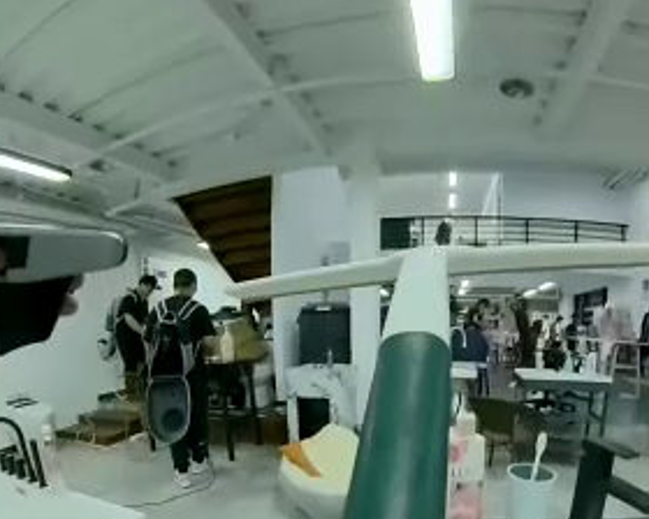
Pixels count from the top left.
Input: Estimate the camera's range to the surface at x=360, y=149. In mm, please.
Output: 3266 millimeters
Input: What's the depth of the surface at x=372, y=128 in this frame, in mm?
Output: 3317 millimeters
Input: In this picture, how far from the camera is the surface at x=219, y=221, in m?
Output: 4.644 meters
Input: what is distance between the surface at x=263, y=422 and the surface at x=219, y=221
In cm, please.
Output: 262.4 centimeters
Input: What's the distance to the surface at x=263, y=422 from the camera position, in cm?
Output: 315.9 centimeters
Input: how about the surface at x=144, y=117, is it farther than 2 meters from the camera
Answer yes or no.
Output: yes
